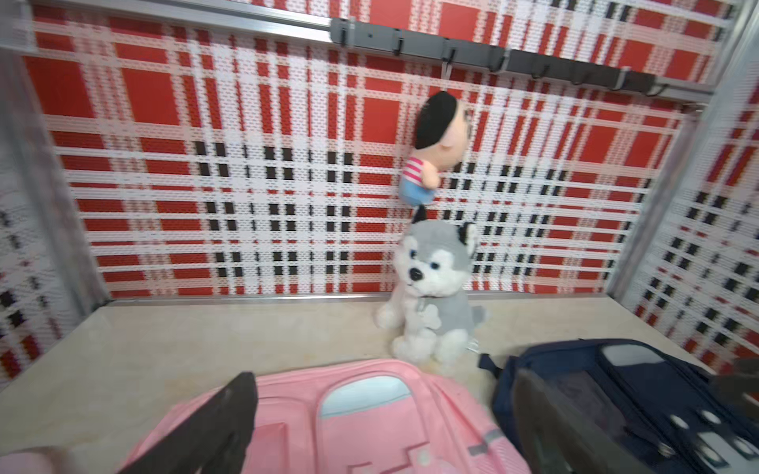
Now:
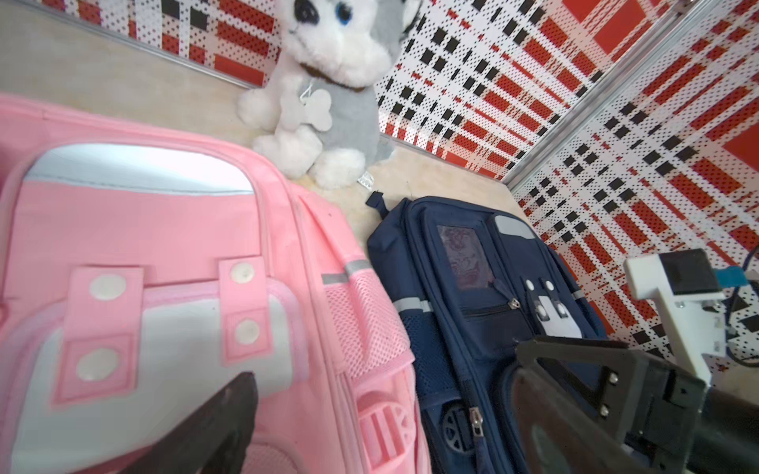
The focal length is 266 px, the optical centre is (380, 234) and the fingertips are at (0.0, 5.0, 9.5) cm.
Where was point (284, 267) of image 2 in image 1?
[442, 447]
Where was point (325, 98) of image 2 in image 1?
[434, 309]
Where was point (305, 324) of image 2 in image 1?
out of view
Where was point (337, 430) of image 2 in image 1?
out of view
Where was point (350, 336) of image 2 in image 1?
out of view
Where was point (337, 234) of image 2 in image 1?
[468, 409]
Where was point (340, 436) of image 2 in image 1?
out of view
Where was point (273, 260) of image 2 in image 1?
[435, 442]
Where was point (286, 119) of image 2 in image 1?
[410, 326]
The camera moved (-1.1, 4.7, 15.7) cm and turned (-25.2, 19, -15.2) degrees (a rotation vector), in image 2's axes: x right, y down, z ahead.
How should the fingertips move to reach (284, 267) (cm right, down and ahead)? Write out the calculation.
Same point in image 1: (442, 447)
Lens distortion: small, but non-square pixels can throw off triangulation
Depth by eye: about 19.4 cm
Right of the camera = (x - centre x) * depth / focal length = (284 - 380) * 19.4 / 266 = -7.0 cm
Down from the camera = (y - centre y) * depth / focal length = (267 - 234) * 19.4 / 266 = 2.4 cm
From the fingertips = (right, down, depth) - fingertips = (-7.0, 2.4, 19.4) - (0.0, 5.0, 9.5) = (-7.0, -2.6, 9.9) cm
Would the fingertips close on that exact spot? no
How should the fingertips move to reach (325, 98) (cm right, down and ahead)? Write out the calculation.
Same point in image 1: (434, 309)
Lens distortion: small, but non-square pixels can throw off triangulation
Depth by eye: about 25.9 cm
Right of the camera: about -5.4 cm
Down from the camera: about -12.3 cm
From the fingertips = (right, down, depth) - fingertips = (-5.4, -12.3, 25.9) - (0.0, 5.0, 9.5) = (-5.4, -17.3, 16.4) cm
Would the fingertips close on that exact spot? no
